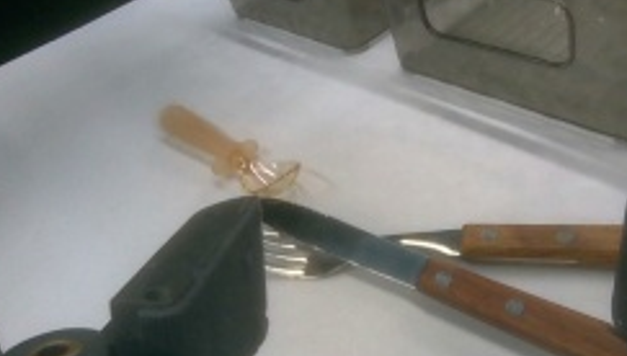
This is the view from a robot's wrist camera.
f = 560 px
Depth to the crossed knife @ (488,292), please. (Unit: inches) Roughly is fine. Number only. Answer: 7
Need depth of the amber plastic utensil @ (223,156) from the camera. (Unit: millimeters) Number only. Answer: 304
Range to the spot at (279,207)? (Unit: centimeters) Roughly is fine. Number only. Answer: 25
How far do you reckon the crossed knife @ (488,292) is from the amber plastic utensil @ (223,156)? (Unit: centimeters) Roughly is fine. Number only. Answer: 17
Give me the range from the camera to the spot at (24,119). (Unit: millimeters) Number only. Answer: 422
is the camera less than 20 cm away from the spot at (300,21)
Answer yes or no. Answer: no
